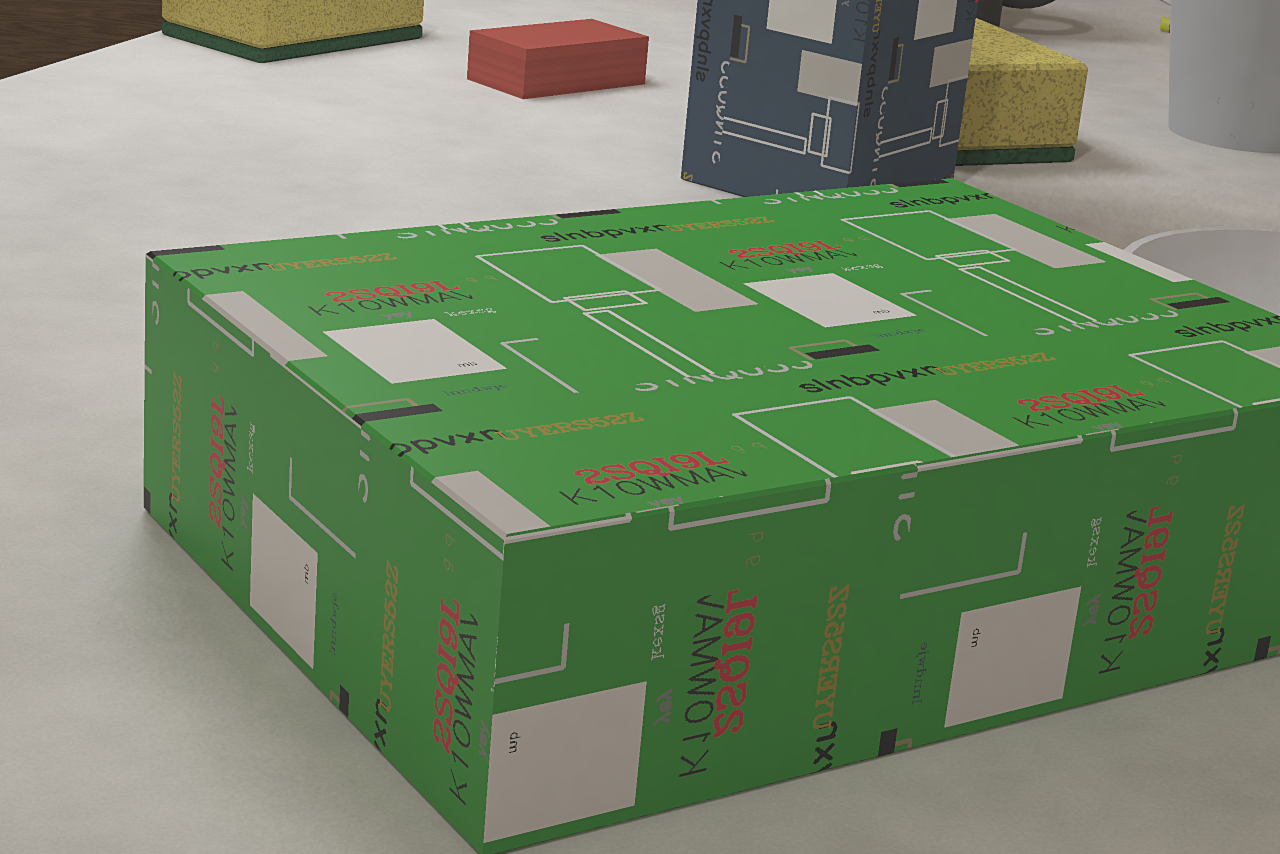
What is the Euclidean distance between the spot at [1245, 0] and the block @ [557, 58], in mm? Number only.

281

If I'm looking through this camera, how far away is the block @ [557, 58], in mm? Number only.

952

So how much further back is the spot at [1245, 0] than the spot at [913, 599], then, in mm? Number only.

494

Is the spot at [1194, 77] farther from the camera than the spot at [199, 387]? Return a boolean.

true

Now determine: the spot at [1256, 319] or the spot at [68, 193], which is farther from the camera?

spot at [68, 193]

